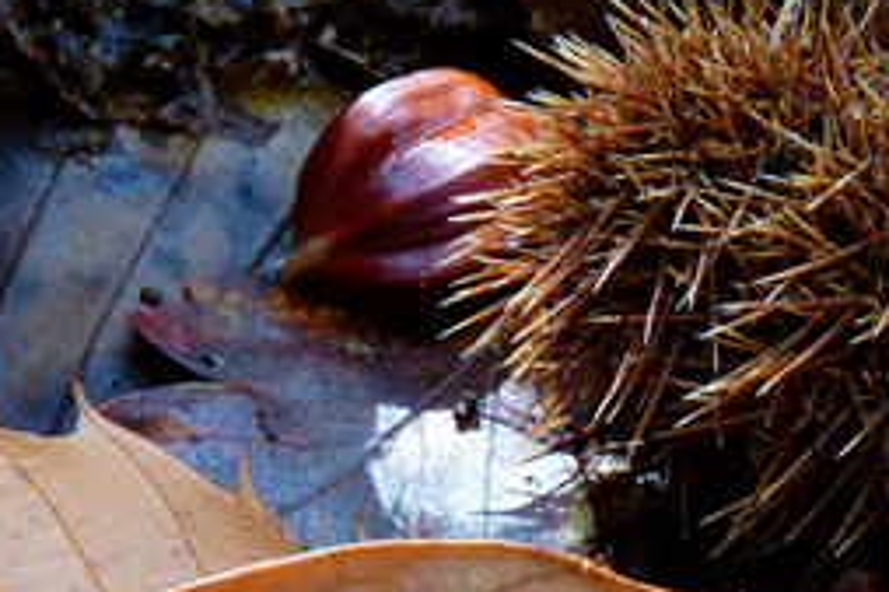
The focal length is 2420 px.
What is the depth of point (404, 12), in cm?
21.0
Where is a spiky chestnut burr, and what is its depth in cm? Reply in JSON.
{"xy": [880, 278], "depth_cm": 17.0}
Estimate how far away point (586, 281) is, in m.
0.177
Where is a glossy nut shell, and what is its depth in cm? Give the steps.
Location: (400, 190)
Opposite edges: (327, 296), (477, 78)
Span in the image = sqrt((477 - 327)**2 + (296 - 78)**2) = 265 px
Actual span ~ 2.1 cm
Distance = focal length * actual span / span in the image = 2420 * 2.1 / 265 = 19.2 cm
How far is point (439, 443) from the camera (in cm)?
18.5
